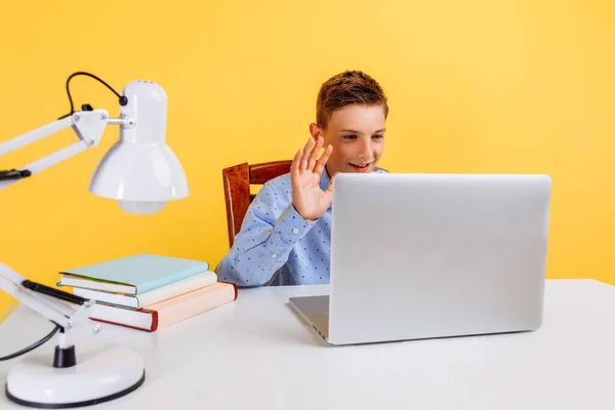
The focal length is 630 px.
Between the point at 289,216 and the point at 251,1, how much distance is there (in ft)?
3.97

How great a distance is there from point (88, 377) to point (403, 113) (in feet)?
5.99

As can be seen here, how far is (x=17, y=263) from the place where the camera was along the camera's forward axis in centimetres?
202

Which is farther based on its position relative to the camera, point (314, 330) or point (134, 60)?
point (134, 60)

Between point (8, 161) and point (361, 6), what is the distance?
1300 millimetres

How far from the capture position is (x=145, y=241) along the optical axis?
7.07 feet

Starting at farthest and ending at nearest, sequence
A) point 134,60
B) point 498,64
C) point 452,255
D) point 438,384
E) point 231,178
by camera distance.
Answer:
point 498,64, point 134,60, point 231,178, point 452,255, point 438,384

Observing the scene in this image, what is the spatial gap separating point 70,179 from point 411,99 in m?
1.23

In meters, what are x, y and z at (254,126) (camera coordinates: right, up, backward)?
(-0.18, 0.27, -2.18)

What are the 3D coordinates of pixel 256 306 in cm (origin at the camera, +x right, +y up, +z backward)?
(-9, -18, -111)

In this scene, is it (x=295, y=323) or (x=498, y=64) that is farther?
(x=498, y=64)

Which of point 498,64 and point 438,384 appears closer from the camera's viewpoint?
point 438,384

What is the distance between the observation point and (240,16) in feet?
6.98

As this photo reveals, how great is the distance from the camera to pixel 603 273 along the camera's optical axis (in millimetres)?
2594

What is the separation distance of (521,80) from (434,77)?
0.37m

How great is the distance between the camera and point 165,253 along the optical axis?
7.13 feet

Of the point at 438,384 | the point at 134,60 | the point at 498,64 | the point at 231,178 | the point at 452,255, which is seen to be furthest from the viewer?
the point at 498,64

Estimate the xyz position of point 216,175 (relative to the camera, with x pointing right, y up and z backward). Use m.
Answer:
(-0.31, 0.10, -2.17)

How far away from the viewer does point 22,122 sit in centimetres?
198

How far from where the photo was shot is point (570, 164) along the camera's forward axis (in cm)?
251

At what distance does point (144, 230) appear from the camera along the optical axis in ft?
7.05

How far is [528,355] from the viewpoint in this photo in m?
0.89

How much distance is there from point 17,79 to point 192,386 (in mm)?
1565
